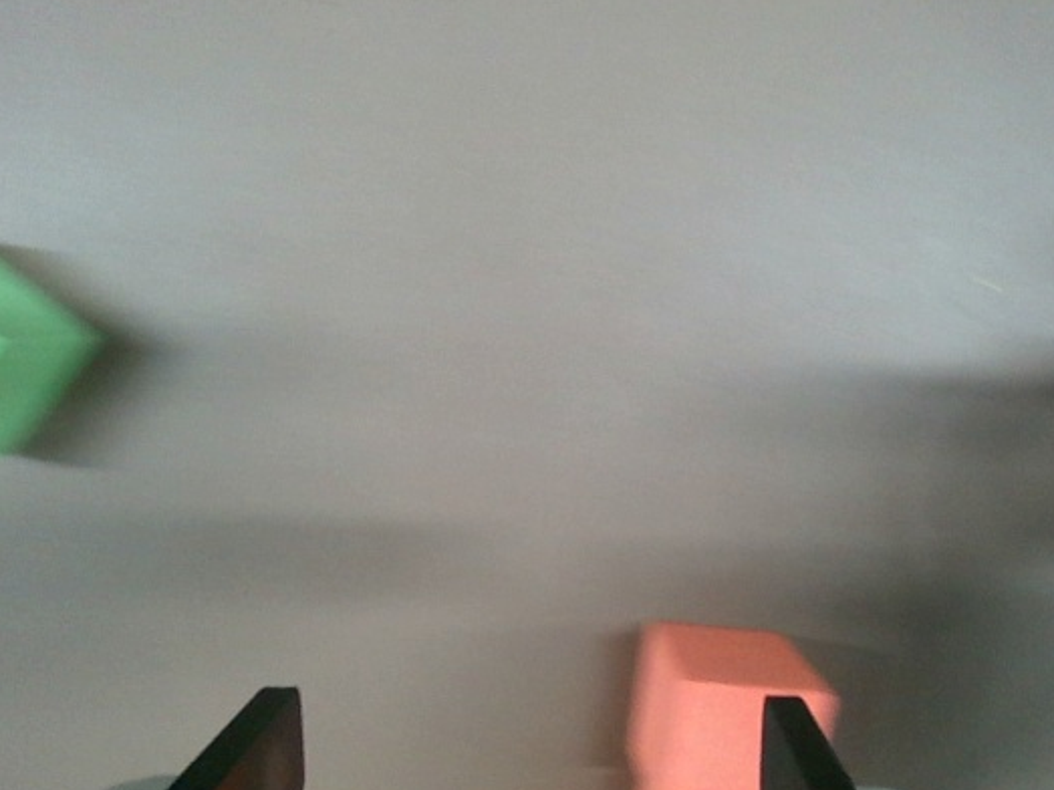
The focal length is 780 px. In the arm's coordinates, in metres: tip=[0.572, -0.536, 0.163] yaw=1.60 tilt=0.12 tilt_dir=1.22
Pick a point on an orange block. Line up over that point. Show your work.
Orange block: pixel (704, 678)
Where the gripper would land: (512, 535)
Gap right in the image ≈ 0.069 m
Gap up in the image ≈ -0.044 m
Image right, in the arm's axes = (cos(yaw), sin(yaw)) = (cos(1.60), sin(1.60)) = (-0.029, 1.000)
Image up, in the arm's axes = (-sin(yaw), cos(yaw)) = (-1.000, -0.029)
Move = gap right · image right + gap up · image up = 0.069 · (-0.029, 1.000) + (-0.044) · (-1.000, -0.029) = (0.042, 0.070) m
Goal = tip + move = (0.572, -0.536) + (0.042, 0.070) = (0.614, -0.466) m
Length of the move = √(0.042² + 0.070²) = 0.082 m
Lined up before moving (within 0.02 m)? 0.082 ≥ 0.02, so no
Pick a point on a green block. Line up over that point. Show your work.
Green block: pixel (9, 349)
Where the gripper would land: (512, 535)
Gap right in the image ≈ -0.169 m
Gap up in the image ≈ 0.083 m
Image right, in the arm's axes = (cos(yaw), sin(yaw)) = (cos(1.60), sin(1.60)) = (-0.029, 1.000)
Image up, in the arm's axes = (-sin(yaw), cos(yaw)) = (-1.000, -0.029)
Move = gap right · image right + gap up · image up = -0.169 · (-0.029, 1.000) + 0.083 · (-1.000, -0.029) = (-0.078, -0.171) m
Goal = tip + move = (0.572, -0.536) + (-0.078, -0.171) = (0.494, -0.707) m
Length of the move = √((-0.078)² + (-0.171)²) = 0.188 m
Lined up before moving (within 0.02 m)? 0.188 ≥ 0.02, so no
